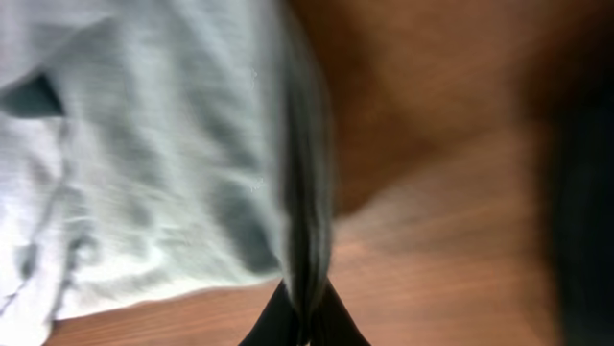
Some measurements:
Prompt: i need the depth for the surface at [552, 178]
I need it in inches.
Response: It's about 2.9 in away.

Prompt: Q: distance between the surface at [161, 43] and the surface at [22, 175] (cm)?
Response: I get 9.5 cm.

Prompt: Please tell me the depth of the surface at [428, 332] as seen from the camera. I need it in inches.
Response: Estimated at 5.1 in.

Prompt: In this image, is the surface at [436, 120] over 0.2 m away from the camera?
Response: No.

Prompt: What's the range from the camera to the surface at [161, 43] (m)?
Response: It's 0.081 m away.

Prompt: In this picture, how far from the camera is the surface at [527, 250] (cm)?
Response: Roughly 9.0 cm from the viewpoint.

